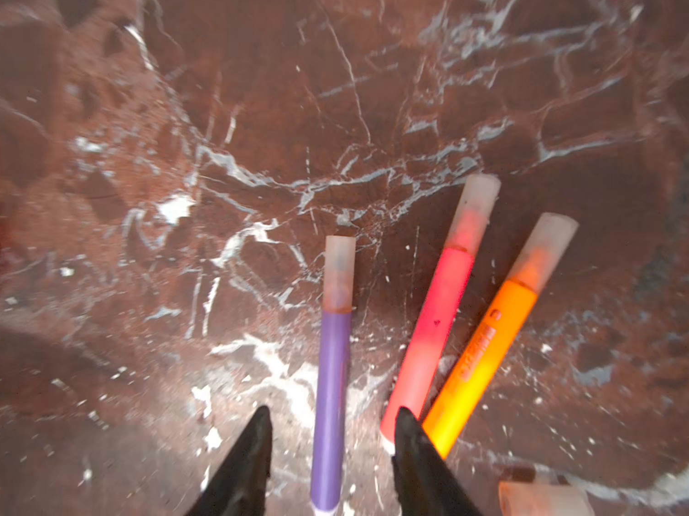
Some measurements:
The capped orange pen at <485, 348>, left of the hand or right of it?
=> right
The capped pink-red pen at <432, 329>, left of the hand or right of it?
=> right
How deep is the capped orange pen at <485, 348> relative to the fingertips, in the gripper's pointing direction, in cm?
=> 4.6 centimetres
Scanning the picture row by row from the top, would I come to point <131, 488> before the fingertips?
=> no
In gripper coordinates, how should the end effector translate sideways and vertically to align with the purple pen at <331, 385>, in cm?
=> 0.3 centimetres right, 3.9 centimetres down
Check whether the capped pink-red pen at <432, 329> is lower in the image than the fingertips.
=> no
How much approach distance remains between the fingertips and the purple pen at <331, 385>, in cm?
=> 4.5 centimetres
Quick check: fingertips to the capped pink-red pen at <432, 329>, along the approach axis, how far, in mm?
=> 52 millimetres
